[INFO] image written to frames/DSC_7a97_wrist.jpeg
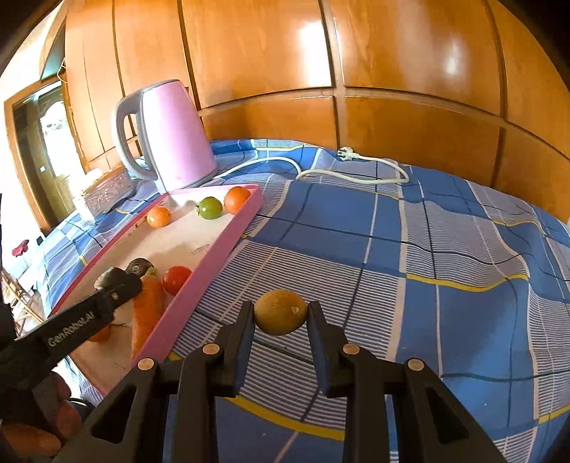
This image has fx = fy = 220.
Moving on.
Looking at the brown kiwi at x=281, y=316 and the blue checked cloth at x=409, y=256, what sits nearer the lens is the brown kiwi.
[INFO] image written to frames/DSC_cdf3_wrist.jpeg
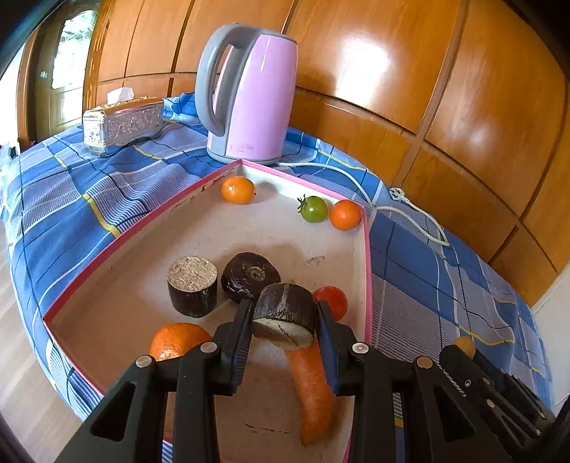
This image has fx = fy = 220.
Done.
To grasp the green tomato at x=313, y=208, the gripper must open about 3.6 cm.
